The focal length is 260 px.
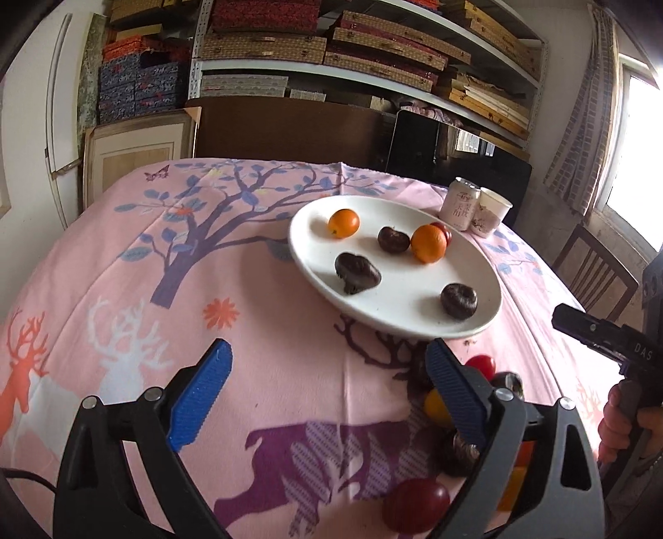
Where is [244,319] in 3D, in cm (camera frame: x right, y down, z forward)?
(-6.9, 3.8, 20.0)

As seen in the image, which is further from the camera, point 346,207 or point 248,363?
point 346,207

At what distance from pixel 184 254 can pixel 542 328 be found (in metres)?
0.460

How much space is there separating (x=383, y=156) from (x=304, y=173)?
76.9 centimetres

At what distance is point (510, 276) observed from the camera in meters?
0.335

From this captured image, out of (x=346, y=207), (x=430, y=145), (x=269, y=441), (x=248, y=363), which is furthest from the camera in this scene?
(x=430, y=145)

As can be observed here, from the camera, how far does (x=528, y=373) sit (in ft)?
0.643

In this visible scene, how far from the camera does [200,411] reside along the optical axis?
0.074 metres

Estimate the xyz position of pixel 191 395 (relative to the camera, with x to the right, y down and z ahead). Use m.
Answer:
(-0.047, 0.042, 0.071)

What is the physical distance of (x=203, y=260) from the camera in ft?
0.808

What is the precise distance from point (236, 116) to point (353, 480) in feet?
3.897

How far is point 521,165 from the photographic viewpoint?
42.15 inches

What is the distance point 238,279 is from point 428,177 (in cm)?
113.2

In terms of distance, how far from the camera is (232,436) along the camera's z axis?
0.419ft

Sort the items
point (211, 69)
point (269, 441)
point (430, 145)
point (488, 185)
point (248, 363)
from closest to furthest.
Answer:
1. point (269, 441)
2. point (248, 363)
3. point (211, 69)
4. point (430, 145)
5. point (488, 185)

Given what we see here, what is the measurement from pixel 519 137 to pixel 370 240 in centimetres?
153.4

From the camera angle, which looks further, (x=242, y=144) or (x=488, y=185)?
(x=488, y=185)

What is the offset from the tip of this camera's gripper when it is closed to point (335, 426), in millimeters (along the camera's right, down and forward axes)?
(5, 67, 17)

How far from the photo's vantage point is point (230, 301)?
21.2 cm

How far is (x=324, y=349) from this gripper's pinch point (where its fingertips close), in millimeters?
69

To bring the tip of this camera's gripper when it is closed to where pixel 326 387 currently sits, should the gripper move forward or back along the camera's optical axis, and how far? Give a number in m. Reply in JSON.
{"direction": "forward", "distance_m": 0.039}

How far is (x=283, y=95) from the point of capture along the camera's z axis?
92.1 centimetres

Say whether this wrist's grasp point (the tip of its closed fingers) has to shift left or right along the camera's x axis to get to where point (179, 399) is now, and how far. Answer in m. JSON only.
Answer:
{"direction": "left", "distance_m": 0.047}

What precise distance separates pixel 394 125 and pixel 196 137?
0.864 meters

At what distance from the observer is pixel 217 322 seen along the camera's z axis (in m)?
0.193

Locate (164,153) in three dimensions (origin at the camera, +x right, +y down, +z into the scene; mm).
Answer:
(-705, -514, 848)

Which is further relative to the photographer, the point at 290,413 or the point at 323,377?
the point at 323,377
